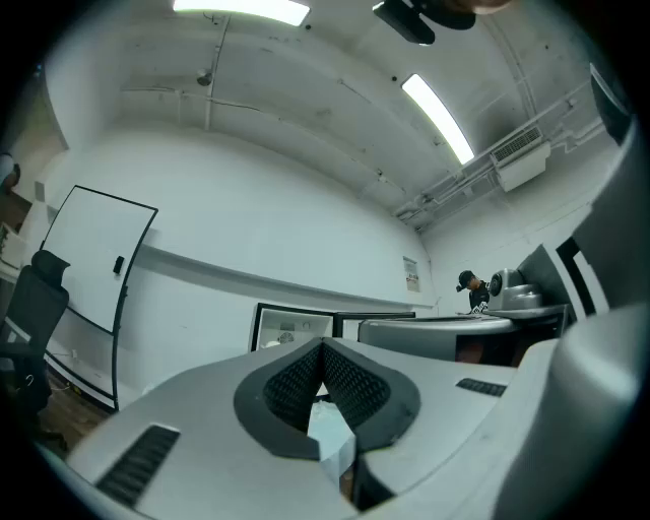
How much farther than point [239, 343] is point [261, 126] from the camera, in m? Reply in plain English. The distance from the camera to point [261, 126] minus the distance to point [239, 343] comes out to 0.40 m.
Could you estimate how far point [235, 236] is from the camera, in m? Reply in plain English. The estimated depth of point [235, 236] from the camera is 1.13 m.
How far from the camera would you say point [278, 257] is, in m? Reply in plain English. Point [278, 257] lies at roughly 1.26 m from the camera.
